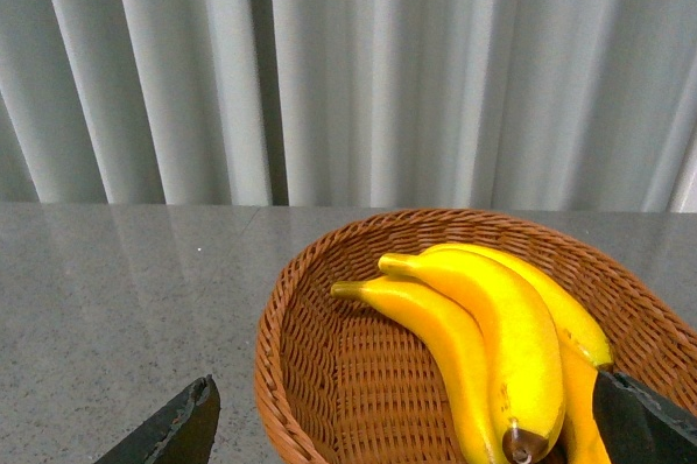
the basket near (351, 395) offset from the jaw tips along pointing direction = 5.9 inches
fingertip aim correction toward the basket = left 0.4 inches; down 5.8 inches
range to the yellow banana near (575, 322) from gripper tips = 10.0 inches
